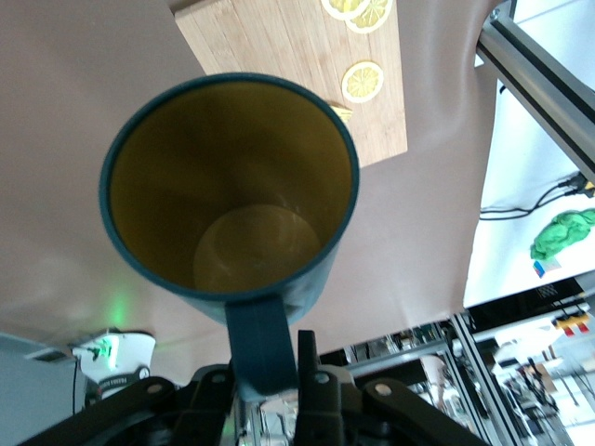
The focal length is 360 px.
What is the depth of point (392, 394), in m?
0.107
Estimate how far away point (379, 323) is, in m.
1.358
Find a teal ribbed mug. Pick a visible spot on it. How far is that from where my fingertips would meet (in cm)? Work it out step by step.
Where the fingertips would meet: at (277, 363), depth ~ 16.4 cm
Teal ribbed mug: at (230, 181), depth ~ 17.4 cm
Ahead = object depth - fingertip depth = 17.4 - 16.4 = 1.0 cm
Right of the fingertips ~ -2.4 cm
Down from the fingertips ~ -8.4 cm
Distance = sqrt(ahead**2 + right**2 + down**2) = sqrt(1.0**2 + (-2.4)**2 + (-8.4)**2) = 8.8 cm
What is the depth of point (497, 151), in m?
0.687
